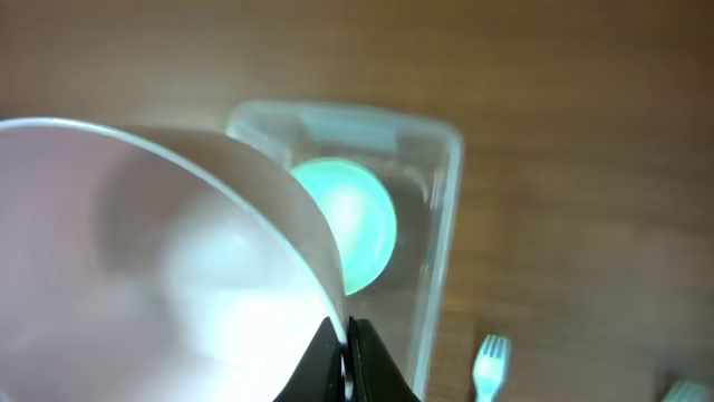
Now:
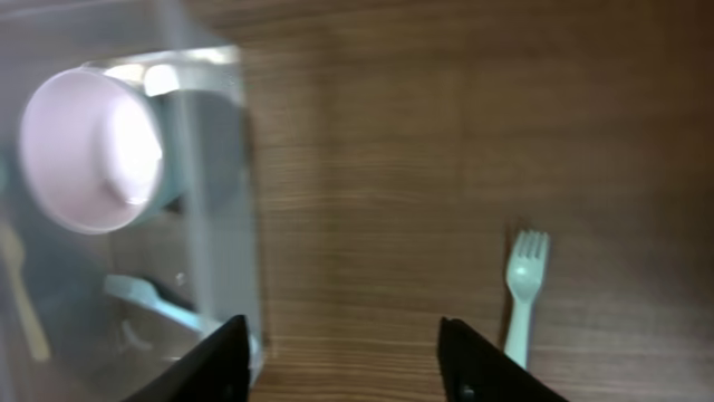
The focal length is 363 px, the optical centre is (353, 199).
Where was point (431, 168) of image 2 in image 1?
[589, 302]
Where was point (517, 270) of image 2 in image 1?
out of view
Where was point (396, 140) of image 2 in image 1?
[561, 272]
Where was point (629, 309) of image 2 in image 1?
out of view
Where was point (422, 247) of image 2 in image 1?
[572, 371]
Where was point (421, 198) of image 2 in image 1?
[576, 326]
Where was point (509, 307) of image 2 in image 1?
out of view
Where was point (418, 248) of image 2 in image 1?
[569, 371]
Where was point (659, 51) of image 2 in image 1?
out of view
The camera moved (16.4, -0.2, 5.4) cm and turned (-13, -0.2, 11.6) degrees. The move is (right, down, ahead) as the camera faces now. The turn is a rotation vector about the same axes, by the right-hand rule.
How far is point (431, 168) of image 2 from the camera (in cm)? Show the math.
In image 1: (589, 302)
Lens distortion: small
With the camera's turn undone = (589, 302) rotated by (13, 0.2, -11.6) degrees = (593, 170)
Parallax in x = 593 − 431 = 162 px
Pixels from centre = 593 − 353 = 240 px
Depth = (focal length × move right − pixels from centre × move ahead) / parallax = (363 × 16.4 − 240 × 5.4) / 162 = (5953.2 − 1296) / 162 = 4657.2 / 162 = 28.7 cm
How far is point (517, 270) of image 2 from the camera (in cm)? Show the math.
In image 1: out of view, so can't triangulate
Estimated depth ≈ 27.8 cm
